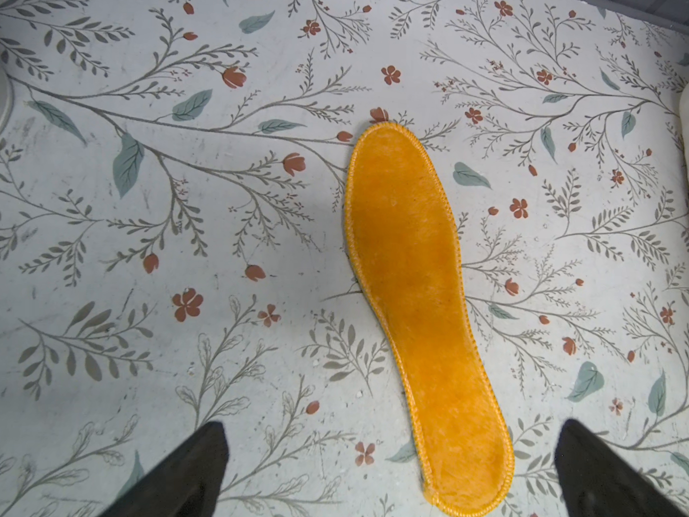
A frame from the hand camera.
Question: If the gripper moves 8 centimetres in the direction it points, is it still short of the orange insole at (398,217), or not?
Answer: yes

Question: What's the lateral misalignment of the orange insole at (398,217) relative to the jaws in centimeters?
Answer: right 0.6 centimetres

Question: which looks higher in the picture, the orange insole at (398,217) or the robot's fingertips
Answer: the orange insole at (398,217)

